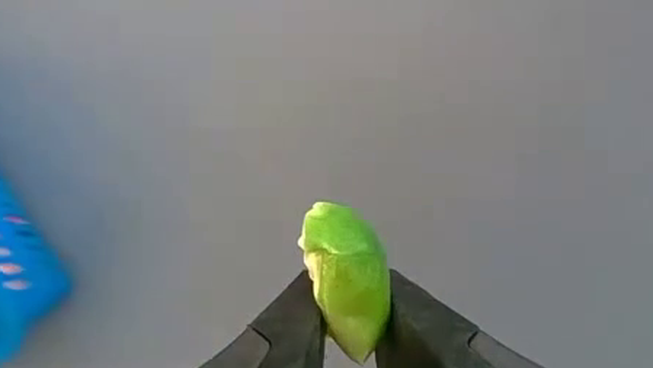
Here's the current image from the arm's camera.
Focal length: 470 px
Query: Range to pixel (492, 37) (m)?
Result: 0.174
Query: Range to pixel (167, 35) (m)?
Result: 0.189
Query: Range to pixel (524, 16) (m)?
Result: 0.172
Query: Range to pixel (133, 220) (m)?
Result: 0.199
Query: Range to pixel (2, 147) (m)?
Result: 0.203
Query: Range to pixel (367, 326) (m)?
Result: 0.083
